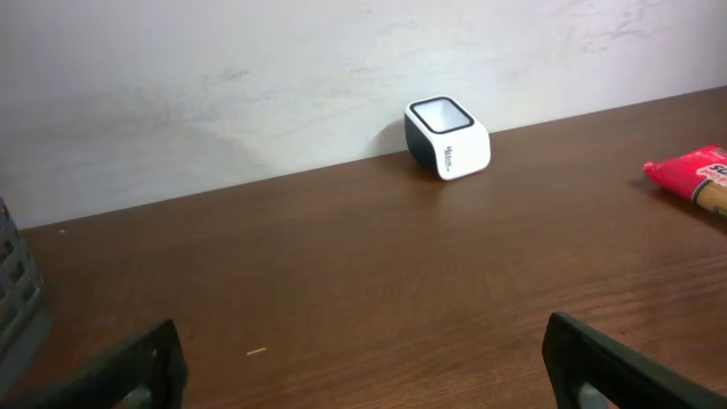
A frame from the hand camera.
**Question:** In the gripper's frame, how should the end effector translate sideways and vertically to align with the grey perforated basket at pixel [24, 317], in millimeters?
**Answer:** 307 left and 164 down

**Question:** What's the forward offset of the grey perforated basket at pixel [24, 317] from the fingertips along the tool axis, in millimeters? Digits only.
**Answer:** 180

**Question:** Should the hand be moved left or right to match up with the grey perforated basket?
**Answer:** left

